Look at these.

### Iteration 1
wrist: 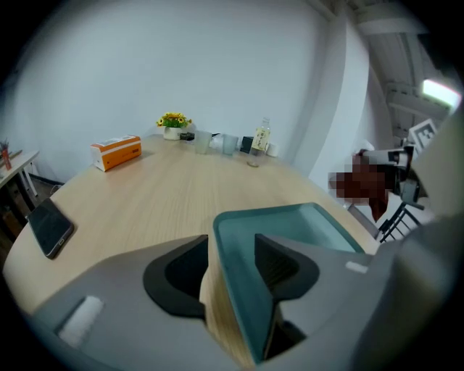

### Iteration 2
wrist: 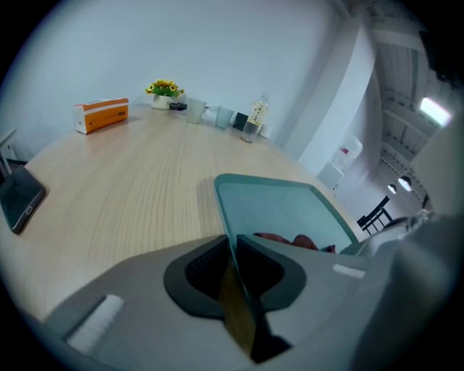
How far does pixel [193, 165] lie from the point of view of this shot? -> 7.6 inches
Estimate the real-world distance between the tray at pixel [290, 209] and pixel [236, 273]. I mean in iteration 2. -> 5.7 inches
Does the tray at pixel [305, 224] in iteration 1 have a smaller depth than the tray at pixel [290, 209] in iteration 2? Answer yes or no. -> No
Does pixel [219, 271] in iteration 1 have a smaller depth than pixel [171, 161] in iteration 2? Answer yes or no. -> Yes
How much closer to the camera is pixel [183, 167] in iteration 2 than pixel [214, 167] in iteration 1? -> 8.5 inches
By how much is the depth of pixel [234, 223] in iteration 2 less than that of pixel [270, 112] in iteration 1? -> 25.9 inches
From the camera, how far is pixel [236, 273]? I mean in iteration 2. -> 3.8 inches
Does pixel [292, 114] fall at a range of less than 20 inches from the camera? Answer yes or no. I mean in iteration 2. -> No
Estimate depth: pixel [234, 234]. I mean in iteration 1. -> 6.9 inches
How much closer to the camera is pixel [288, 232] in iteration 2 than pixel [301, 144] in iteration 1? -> 33.8 inches
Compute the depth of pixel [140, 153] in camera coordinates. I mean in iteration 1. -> 13.2 inches
